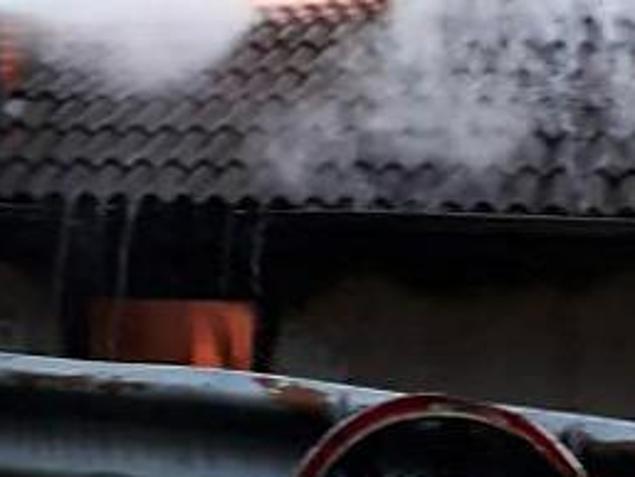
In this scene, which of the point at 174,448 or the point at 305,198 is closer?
the point at 174,448

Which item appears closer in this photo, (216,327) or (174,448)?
(174,448)

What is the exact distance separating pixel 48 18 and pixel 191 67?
4.40 feet

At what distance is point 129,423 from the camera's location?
436 centimetres

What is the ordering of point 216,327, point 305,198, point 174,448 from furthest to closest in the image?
point 216,327 → point 305,198 → point 174,448

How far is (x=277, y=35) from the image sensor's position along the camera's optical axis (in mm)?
10075

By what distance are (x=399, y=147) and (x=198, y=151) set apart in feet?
3.48

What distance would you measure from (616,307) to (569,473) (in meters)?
4.63

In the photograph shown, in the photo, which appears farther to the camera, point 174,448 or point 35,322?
point 35,322

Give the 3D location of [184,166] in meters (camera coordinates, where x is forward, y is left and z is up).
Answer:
(8.64, 0.69, 0.37)

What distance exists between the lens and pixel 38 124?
933cm

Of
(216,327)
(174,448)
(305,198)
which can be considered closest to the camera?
(174,448)

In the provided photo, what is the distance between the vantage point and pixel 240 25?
34.0 feet

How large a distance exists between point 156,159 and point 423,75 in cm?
152

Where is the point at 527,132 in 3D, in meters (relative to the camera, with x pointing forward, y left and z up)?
(8.56, -1.08, 0.55)

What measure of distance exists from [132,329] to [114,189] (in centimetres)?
102

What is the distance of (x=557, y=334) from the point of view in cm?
846

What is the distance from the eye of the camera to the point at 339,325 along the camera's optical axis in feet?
28.8

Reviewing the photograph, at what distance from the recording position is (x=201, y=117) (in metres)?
9.10

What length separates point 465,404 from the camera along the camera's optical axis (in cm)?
394

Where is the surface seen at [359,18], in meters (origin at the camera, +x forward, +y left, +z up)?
(9.99, -0.25, 1.32)

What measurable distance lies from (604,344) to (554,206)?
34.6 inches

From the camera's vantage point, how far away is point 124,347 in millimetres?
9387
